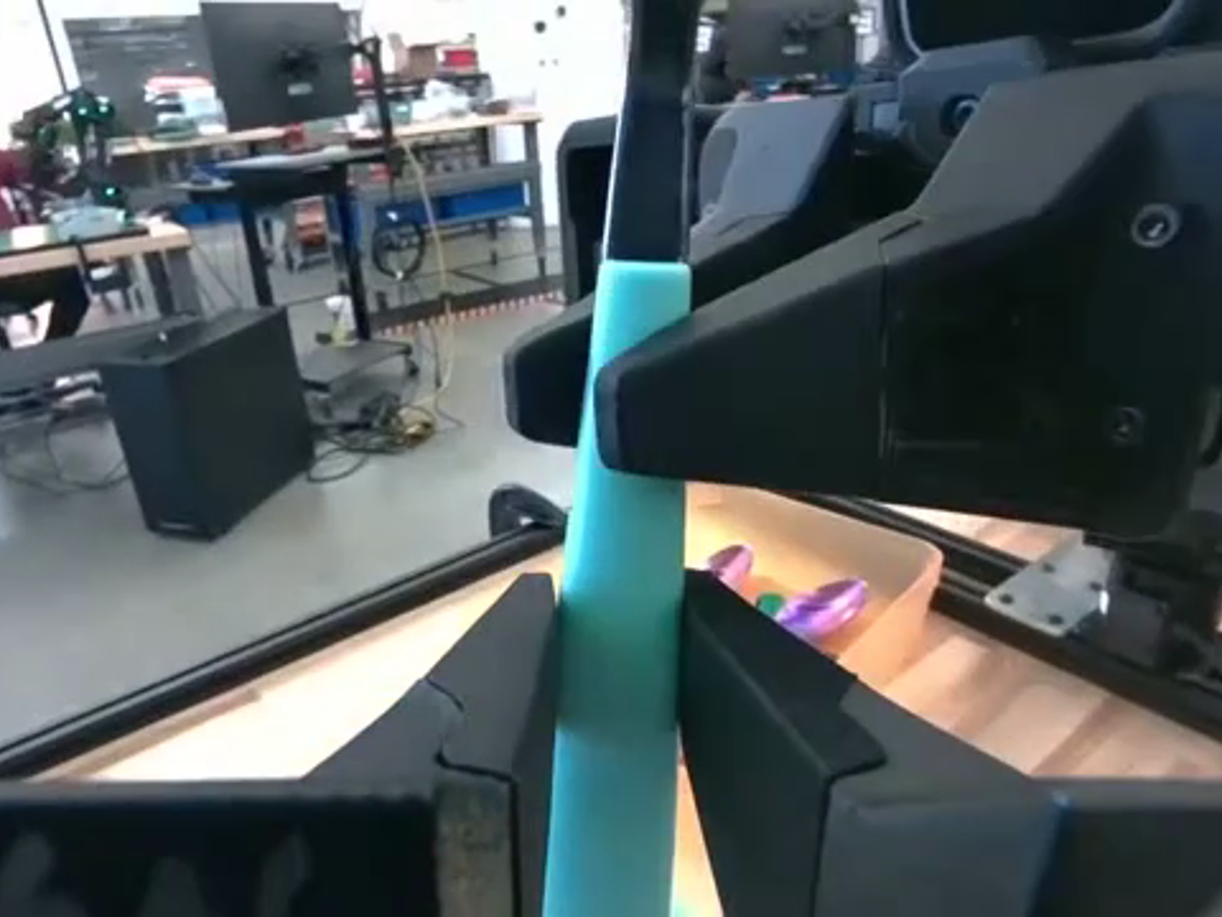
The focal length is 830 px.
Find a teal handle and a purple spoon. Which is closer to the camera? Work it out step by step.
Teal handle: at (609, 880), depth: about 9.8 cm
Purple spoon: at (823, 610), depth: about 54.3 cm
Depths: 9.8 < 54.3
Closer: teal handle
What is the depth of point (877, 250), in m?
0.09
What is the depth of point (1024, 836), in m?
0.04
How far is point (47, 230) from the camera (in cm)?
269.2
